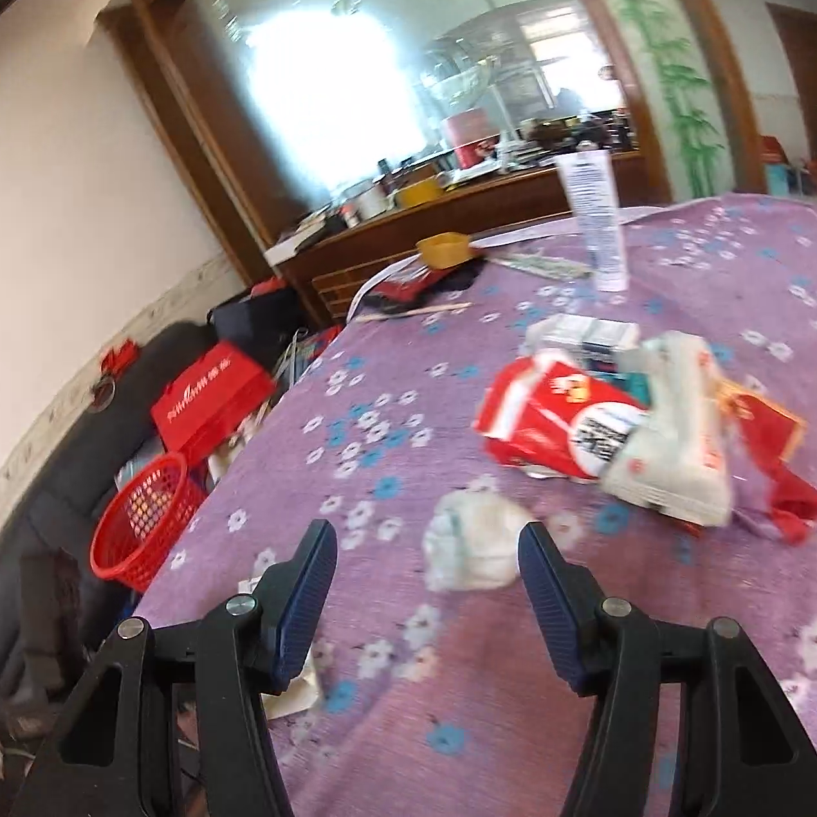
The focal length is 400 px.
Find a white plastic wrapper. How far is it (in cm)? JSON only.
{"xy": [470, 542], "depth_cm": 18.5}
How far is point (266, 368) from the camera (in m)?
1.254
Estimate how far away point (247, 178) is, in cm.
110.8
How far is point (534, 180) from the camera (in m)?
0.715
